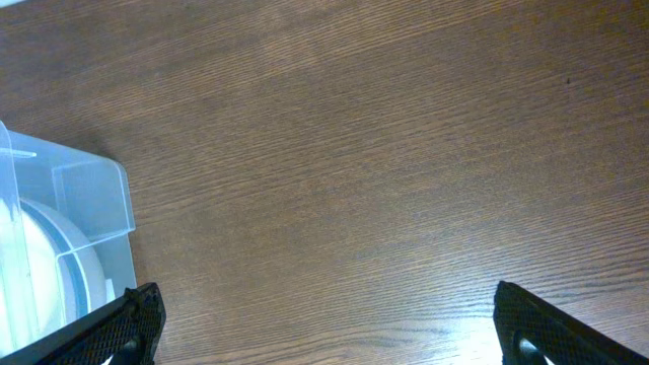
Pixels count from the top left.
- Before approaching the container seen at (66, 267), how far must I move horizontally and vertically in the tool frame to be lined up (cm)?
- Left by 20.6 centimeters, down by 10.0 centimeters
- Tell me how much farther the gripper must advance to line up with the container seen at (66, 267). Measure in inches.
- Around 5.3 inches
